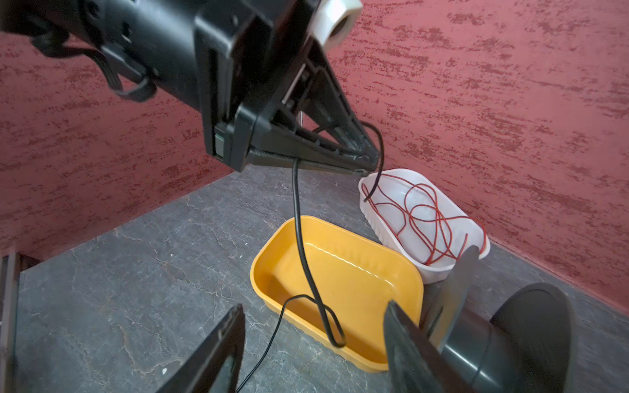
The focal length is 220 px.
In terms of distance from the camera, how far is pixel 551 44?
0.305m

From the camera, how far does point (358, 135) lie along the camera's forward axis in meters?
0.138

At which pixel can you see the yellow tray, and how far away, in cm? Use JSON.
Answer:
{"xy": [357, 272], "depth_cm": 40.2}

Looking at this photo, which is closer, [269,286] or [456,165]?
[269,286]

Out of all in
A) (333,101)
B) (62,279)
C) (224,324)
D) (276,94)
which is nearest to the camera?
(224,324)

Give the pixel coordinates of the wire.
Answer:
[299, 238]

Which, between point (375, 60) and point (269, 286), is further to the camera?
point (375, 60)

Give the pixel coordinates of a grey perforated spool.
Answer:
(531, 323)

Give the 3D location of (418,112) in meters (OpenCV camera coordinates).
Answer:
(0.232, -0.159, 0.478)

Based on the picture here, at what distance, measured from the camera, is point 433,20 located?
0.392m

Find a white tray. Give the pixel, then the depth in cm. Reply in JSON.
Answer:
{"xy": [439, 273], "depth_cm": 34.6}

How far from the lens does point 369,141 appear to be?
14.0 cm

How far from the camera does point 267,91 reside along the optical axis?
103 mm

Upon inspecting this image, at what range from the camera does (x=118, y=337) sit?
0.332m

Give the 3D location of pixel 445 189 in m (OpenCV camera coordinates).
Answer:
(0.309, -0.003, 0.508)

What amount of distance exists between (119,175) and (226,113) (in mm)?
566

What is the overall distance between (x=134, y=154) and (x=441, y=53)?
67.2 cm

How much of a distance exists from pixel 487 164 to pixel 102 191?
81.5 centimetres

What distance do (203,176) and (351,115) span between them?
0.620 meters

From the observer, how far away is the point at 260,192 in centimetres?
57.5

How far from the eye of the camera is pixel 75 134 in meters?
0.428
